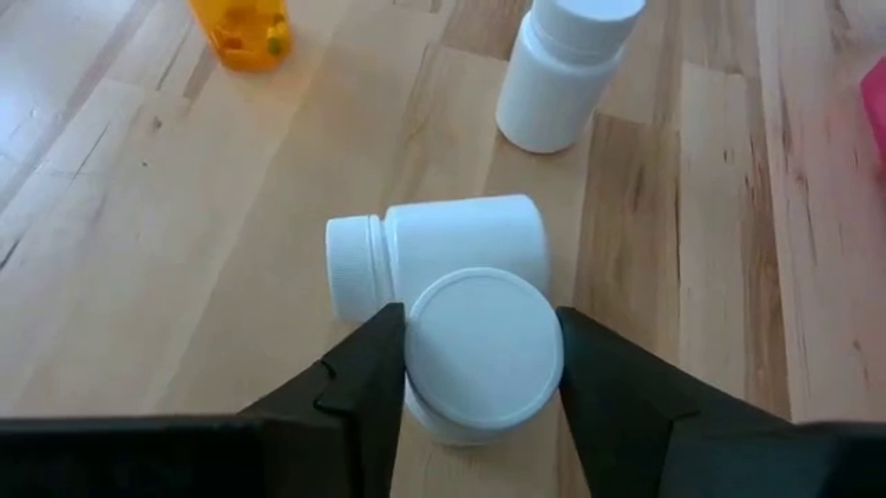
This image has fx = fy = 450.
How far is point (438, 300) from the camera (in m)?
0.10
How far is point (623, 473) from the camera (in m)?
0.07
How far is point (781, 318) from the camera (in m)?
0.18
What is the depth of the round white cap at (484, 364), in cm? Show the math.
True size: about 3.5 cm
Endpoints: (484, 269), (484, 430)
Apparent size = 430 - 269 = 161 px
Distance = focal length * true size / apparent size = 450 * 3.5 / 161 = 9.8 cm
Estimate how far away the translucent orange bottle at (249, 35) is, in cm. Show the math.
True size: about 3.5 cm
Endpoints: (208, 35), (291, 35)
Apparent size = 291 - 208 = 83 px
Distance = focal length * true size / apparent size = 450 * 3.5 / 83 = 19.0 cm
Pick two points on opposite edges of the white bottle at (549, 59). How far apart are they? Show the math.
True size: about 3.7 cm
Endpoints: (515, 45), (605, 83)
Apparent size = sqrt((605 - 515)^2 + (83 - 45)^2) = 98 px
